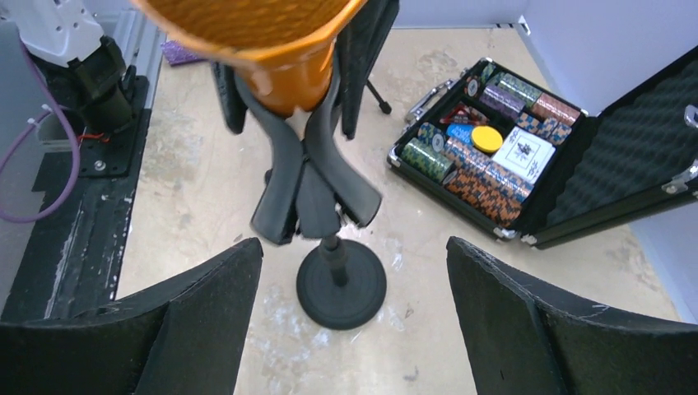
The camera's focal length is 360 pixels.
- the depth at the stand located at (340, 280), in inches?
- Measured from the camera, the stand located at (340, 280) is 16.6 inches away.
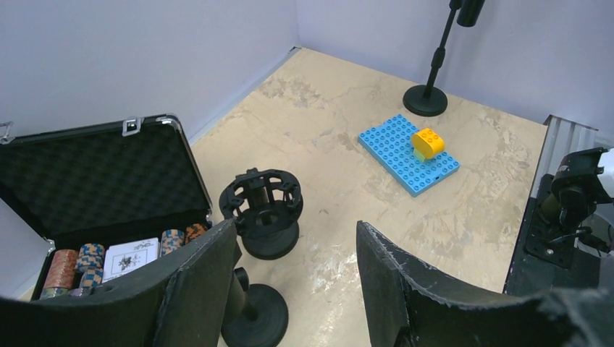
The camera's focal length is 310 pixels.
- the depth at the yellow brick located at (427, 141), in inches?
- Measured from the camera, the yellow brick located at (427, 141) is 24.5 inches away.
